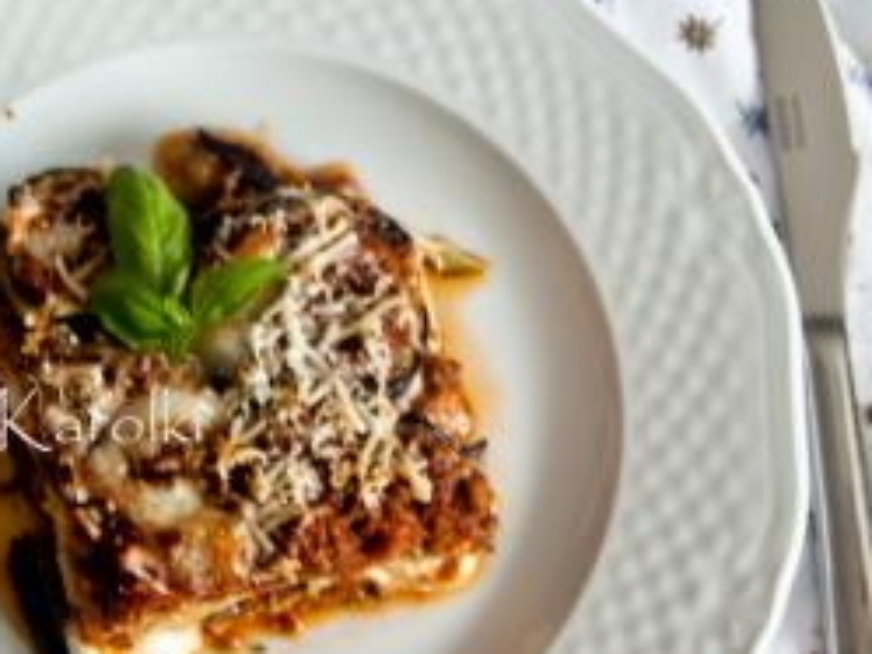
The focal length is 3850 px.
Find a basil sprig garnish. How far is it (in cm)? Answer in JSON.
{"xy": [166, 271], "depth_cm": 93.0}
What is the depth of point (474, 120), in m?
0.997
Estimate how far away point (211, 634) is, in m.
0.954
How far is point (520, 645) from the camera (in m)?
0.951
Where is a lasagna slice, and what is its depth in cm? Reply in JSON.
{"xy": [211, 424], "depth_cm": 93.6}
